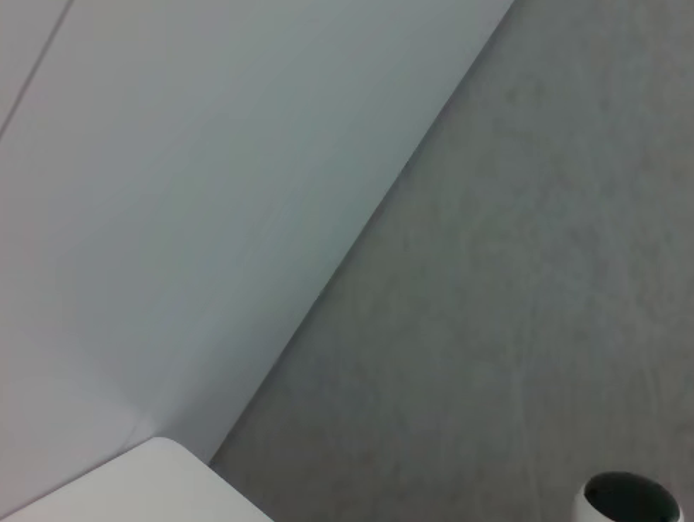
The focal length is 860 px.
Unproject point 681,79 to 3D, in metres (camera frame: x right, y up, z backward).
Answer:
(0.352, 0.191, -0.929)

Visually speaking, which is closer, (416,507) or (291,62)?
(291,62)

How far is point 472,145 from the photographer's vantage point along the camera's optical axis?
100.8 cm

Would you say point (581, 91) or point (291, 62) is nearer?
point (291, 62)

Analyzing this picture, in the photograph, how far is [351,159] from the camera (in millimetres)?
836

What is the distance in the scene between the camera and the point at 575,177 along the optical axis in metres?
0.974

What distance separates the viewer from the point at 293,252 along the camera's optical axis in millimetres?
863

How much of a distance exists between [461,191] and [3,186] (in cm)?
69.2

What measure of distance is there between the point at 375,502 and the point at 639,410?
0.340 meters

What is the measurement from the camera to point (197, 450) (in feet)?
3.363

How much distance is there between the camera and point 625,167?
956mm

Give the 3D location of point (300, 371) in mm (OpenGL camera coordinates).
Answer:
(-60, -142, -1105)

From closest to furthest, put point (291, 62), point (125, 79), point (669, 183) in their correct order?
point (125, 79)
point (291, 62)
point (669, 183)

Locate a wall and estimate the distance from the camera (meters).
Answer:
(151, 188), 0.518 meters

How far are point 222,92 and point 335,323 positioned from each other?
59.5 centimetres

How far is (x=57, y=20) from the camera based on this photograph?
358 millimetres

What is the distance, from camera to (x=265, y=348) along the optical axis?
3.326 feet
